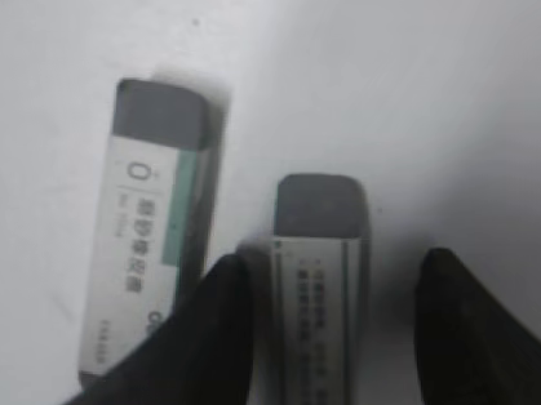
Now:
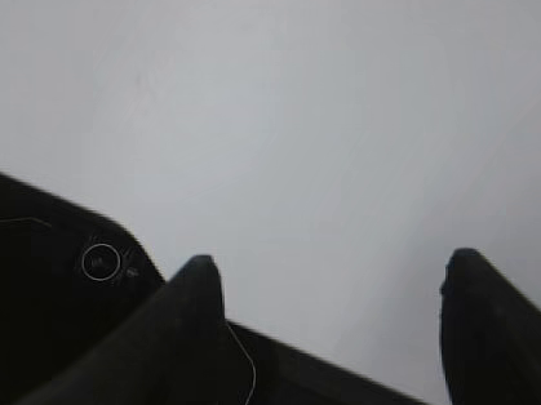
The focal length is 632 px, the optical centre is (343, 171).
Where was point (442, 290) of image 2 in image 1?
on the gripper
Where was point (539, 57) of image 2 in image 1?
out of view
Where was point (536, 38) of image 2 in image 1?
out of view
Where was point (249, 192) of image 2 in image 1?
out of view
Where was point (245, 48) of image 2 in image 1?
out of view
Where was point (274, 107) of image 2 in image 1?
out of view
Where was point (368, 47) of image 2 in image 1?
out of view
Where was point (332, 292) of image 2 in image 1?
out of view
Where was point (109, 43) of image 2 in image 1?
out of view
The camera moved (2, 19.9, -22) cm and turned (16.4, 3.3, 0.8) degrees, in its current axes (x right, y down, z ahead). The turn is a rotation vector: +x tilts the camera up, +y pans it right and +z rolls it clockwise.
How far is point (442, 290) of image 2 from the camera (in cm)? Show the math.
In image 1: it moves with the camera, so can't triangulate
Estimated depth: about 32.1 cm
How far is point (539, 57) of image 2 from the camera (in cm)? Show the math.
In image 1: out of view, so can't triangulate
Estimated depth: about 32.9 cm
